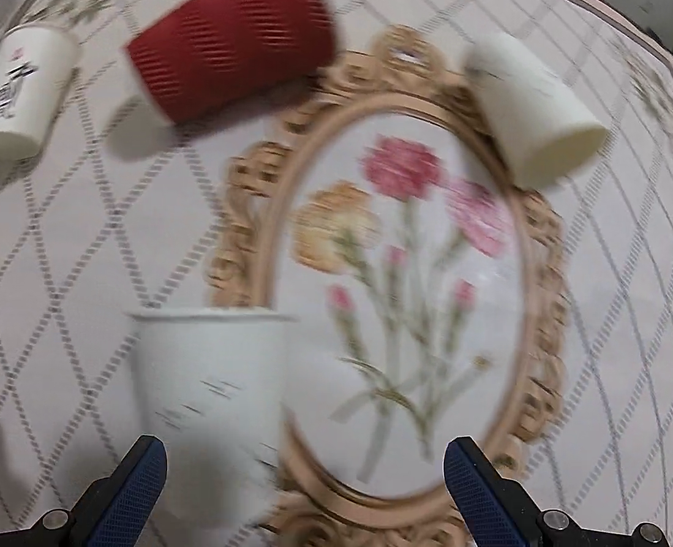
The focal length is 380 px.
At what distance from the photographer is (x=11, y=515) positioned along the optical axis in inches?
5.54

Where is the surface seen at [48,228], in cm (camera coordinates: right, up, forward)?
(-18.1, 3.8, 18.9)

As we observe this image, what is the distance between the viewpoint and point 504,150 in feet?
0.67

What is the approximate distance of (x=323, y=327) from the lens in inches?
7.46

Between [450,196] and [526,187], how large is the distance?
0.06 metres

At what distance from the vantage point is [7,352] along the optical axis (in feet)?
0.55

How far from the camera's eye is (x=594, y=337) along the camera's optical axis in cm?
20.5

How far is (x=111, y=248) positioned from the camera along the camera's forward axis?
189 millimetres

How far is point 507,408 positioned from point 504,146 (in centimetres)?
15.1

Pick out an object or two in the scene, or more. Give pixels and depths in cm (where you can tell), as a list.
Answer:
- flower medallion (405, 301): 19.6 cm
- white paper cup (209, 411)
- cream cup (534, 111): 17.1 cm

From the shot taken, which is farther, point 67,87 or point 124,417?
point 67,87

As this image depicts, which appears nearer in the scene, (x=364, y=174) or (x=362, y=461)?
(x=362, y=461)

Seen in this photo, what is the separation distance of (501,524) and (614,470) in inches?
8.47

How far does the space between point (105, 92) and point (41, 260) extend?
0.421 ft

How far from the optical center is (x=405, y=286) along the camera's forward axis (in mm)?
198

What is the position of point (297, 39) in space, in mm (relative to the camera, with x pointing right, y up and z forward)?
(-17, 123, 168)

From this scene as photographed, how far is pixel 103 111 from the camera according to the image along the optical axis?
0.688 ft

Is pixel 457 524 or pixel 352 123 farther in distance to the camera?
pixel 352 123
